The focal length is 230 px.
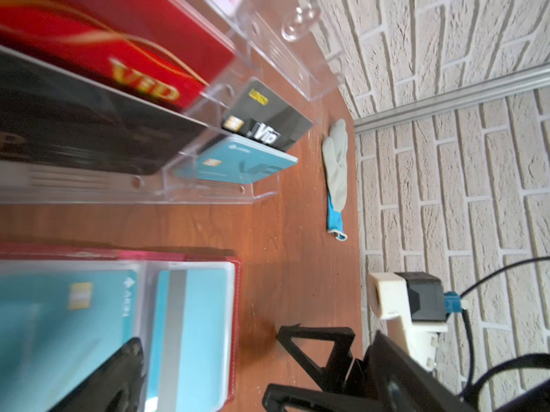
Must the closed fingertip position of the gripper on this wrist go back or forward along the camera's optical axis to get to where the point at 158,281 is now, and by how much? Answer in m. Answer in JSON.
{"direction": "forward", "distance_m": 0.036}

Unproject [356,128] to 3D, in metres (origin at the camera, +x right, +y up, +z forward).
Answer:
(0.252, 0.225, 0.758)

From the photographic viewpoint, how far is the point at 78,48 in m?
0.07

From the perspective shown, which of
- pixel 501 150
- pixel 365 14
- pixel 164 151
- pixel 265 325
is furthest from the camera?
pixel 501 150

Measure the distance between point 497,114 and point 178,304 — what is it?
0.80 metres

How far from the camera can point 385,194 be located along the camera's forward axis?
69.5 cm

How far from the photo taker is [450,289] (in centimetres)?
57.3

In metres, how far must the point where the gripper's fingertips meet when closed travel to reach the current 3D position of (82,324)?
0.08

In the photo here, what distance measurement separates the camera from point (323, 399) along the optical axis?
14.2 centimetres

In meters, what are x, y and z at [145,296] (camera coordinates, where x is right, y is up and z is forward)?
(-0.072, -0.047, 0.122)

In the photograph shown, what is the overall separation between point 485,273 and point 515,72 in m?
0.44

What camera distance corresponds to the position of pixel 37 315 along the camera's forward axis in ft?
0.28

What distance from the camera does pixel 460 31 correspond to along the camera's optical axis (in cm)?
48.8

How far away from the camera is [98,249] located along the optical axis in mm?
112

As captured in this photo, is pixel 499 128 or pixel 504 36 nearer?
pixel 504 36

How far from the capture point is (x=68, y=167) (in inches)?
4.02

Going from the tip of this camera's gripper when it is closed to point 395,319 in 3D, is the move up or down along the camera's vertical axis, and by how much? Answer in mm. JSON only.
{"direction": "down", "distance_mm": 25}

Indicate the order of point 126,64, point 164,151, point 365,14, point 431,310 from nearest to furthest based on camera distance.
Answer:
point 126,64, point 164,151, point 431,310, point 365,14

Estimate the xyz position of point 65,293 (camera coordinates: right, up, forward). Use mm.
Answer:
(-91, -36, 93)

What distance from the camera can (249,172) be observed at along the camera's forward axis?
0.621ft

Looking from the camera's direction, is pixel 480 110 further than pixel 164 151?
Yes

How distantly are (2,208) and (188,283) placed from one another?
0.299 ft

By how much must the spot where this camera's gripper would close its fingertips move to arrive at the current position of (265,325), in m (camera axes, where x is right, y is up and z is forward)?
(-0.003, -0.061, 0.141)

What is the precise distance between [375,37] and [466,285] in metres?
0.55

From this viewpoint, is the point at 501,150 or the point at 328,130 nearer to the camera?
the point at 328,130

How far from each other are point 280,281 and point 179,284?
149 mm

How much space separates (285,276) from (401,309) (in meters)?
0.13
